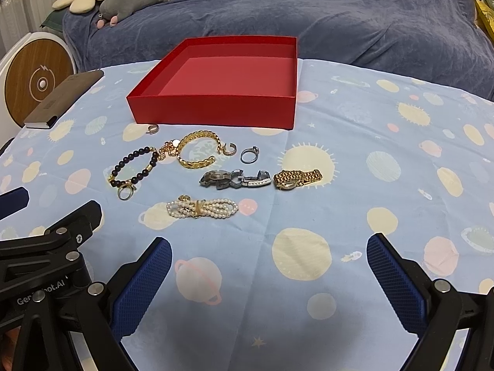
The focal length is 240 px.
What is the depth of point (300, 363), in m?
0.14
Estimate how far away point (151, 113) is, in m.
0.31
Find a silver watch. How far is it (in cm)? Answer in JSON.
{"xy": [233, 179], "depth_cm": 25.7}
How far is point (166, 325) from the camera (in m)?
0.15
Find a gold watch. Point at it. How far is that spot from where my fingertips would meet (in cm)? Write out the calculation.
Where the fingertips would meet: pixel (269, 232), depth ≈ 12.9 cm
Gold watch: pixel (296, 178), depth ≈ 25.1 cm
Forward = object depth - fingertip depth = 25.1 - 12.9 = 12.2 cm
Right of the fingertips ≈ 3.0 cm
Down from the fingertips ≈ -2.4 cm
Distance = √(forward² + right² + down²) = √(12.2² + 3.0² + (-2.4)²) = 12.8 cm
